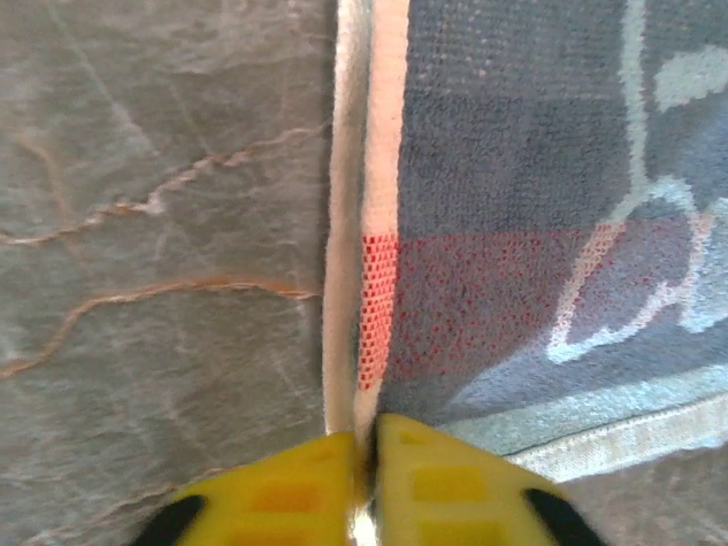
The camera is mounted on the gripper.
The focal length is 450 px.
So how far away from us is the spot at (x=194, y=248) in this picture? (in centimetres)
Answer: 7.7 centimetres.
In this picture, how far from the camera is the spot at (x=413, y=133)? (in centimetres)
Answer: 8.3 centimetres.
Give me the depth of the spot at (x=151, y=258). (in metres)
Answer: 0.075 metres.
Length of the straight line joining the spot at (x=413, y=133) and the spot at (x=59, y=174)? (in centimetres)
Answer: 5.8 centimetres.
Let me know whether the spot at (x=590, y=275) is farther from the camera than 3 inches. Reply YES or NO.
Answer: YES.
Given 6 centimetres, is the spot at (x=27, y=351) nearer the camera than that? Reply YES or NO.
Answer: NO.
